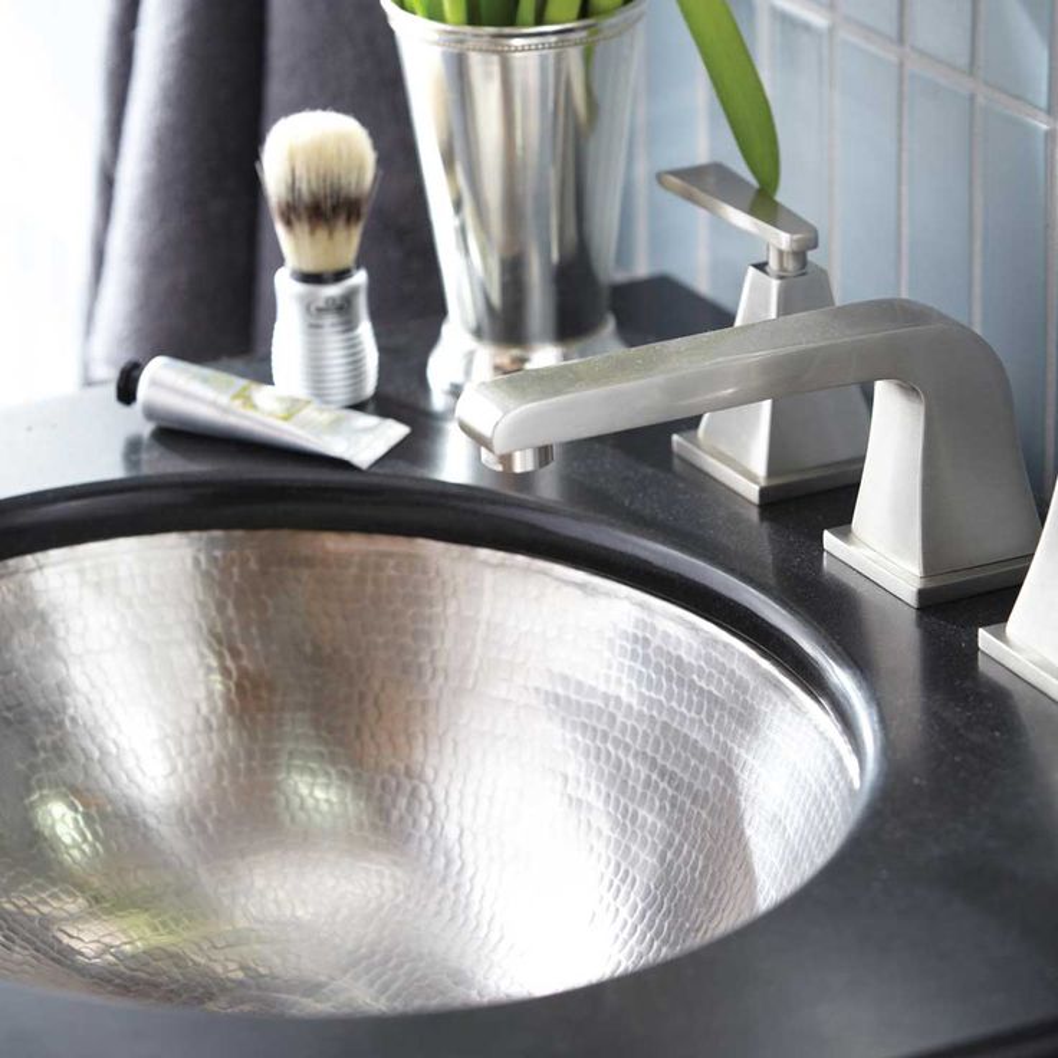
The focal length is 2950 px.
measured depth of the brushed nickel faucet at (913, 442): 0.890 meters
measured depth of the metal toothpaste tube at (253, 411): 1.015 meters
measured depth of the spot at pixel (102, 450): 1.018 meters
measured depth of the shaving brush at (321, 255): 1.022 meters
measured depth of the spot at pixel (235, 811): 0.963 meters
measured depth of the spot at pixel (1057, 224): 0.954 meters
